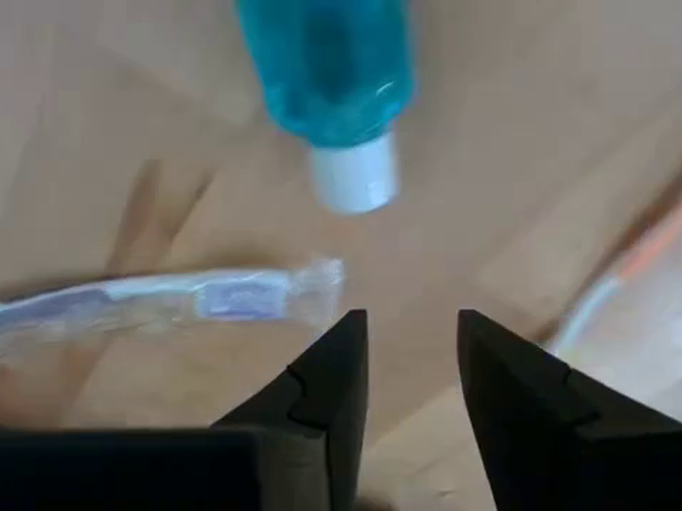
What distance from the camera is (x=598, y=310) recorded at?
7.15 inches

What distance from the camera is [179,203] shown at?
15.1cm

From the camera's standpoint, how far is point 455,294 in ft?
0.579

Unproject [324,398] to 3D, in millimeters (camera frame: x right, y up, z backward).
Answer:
(-2, -20, -65)

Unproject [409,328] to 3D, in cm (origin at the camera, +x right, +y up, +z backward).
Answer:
(2.9, -3.0, -19.0)

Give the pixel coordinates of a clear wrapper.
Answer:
[121, 307]

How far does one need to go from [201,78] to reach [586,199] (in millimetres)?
124

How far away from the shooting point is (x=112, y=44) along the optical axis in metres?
0.120

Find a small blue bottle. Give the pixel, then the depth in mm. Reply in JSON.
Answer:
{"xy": [330, 71], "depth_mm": 109}

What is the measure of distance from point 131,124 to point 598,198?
14.6 cm

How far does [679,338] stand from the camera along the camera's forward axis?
0.194m

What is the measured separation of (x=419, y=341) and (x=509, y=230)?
6.5cm

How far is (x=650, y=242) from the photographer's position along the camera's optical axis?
0.158 meters

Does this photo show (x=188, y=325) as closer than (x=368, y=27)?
No

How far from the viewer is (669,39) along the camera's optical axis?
0.374 feet

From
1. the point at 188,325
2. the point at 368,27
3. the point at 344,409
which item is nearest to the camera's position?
the point at 344,409

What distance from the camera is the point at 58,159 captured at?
14.2 centimetres

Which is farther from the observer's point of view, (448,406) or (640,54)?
(448,406)

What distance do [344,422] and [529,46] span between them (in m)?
0.106
